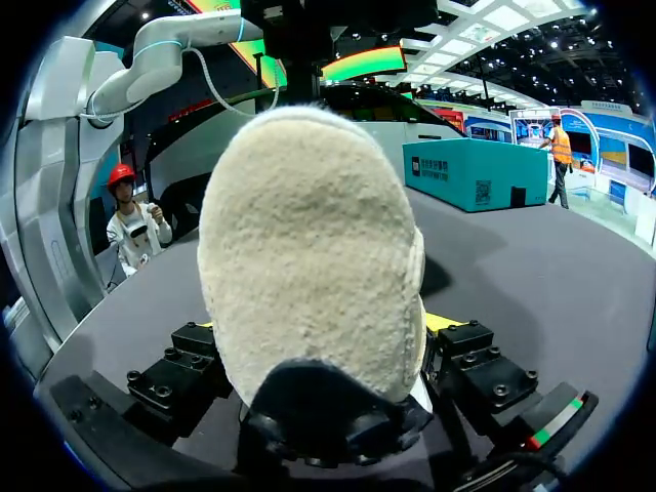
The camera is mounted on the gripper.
Input: Work out how far the point at [172, 218] is from the camera's viewpoint.
Output: ~2503mm
Input: Tell me the distance from the viewpoint to the point at [495, 189].
Output: ~331mm
Input: closer to camera: the point at [511, 239] or the point at [365, 69]?
Output: the point at [511, 239]
Input: Of the point at [217, 256] and the point at [491, 97], which has the smaller depth?
Output: the point at [217, 256]
